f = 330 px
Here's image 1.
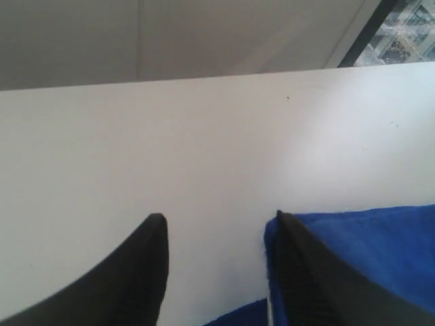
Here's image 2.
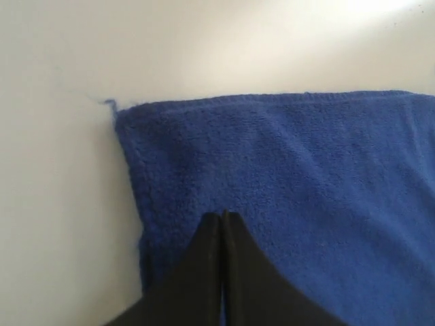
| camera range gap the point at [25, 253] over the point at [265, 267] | 0.033 meters |
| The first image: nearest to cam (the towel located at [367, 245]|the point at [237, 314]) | The point at [237, 314] |
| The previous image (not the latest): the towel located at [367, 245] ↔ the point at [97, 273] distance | 0.256 meters |
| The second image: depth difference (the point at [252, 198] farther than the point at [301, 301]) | 0.088 meters |
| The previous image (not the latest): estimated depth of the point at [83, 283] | 0.075 meters |
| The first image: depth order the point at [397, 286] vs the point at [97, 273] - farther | The point at [397, 286] |
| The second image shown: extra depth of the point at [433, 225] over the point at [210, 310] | 0.169 meters |
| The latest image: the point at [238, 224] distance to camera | 0.104 meters |
